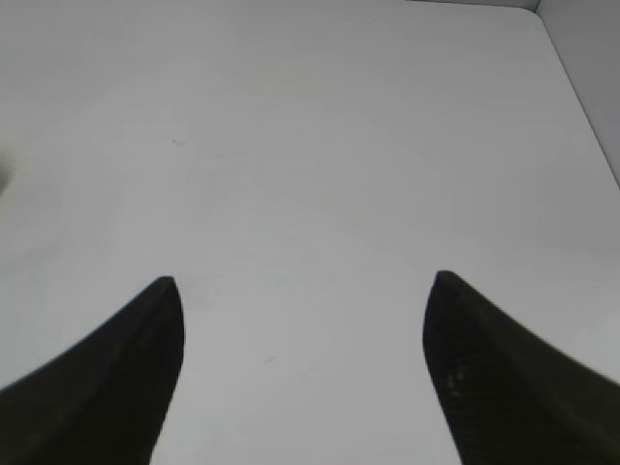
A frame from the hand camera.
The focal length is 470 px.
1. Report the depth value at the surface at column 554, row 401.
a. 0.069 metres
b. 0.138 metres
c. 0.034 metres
a.
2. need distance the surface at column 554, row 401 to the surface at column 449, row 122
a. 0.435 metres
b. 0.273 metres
a.
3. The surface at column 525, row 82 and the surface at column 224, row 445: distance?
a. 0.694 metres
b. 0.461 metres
b.
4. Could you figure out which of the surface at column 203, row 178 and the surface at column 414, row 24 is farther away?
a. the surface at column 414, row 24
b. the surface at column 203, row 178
a.
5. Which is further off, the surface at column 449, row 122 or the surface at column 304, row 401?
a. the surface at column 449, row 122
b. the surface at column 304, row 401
a.
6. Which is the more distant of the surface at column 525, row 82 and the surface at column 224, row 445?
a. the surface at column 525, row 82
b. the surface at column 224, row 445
a.
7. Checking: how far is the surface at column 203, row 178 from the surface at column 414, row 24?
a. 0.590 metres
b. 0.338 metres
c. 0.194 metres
b.
